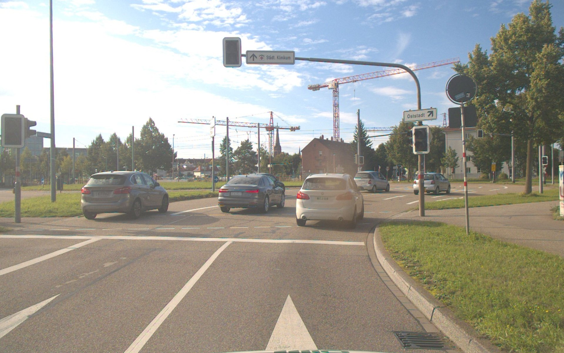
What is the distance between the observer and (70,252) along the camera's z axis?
9.24 m

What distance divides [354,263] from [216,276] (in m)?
2.52

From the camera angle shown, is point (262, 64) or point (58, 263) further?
point (262, 64)

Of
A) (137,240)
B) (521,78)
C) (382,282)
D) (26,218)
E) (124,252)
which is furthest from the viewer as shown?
(521,78)

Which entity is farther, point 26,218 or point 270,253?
point 26,218

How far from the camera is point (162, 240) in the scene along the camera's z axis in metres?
10.9

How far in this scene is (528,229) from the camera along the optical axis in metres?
11.8

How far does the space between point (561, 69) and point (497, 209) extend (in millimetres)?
9751

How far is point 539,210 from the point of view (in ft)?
57.5

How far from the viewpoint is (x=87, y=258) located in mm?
8649

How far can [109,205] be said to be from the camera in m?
14.9

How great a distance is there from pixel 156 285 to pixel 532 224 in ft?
34.5

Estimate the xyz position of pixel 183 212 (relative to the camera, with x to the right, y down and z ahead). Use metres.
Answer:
(-4.04, 1.46, 18.54)

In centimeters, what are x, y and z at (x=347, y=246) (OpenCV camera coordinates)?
(134, 153, 1055)

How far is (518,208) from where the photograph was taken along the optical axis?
18824 mm

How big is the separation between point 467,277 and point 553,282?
41.2 inches

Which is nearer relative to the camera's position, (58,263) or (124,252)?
(58,263)

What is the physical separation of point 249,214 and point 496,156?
63622 mm

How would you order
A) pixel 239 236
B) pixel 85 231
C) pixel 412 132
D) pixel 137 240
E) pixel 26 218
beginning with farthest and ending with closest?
pixel 412 132 → pixel 26 218 → pixel 85 231 → pixel 239 236 → pixel 137 240

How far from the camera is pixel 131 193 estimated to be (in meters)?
15.2

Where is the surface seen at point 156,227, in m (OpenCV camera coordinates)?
(-3.76, 1.47, 13.67)

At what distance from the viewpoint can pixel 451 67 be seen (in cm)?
2676

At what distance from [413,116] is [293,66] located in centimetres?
474
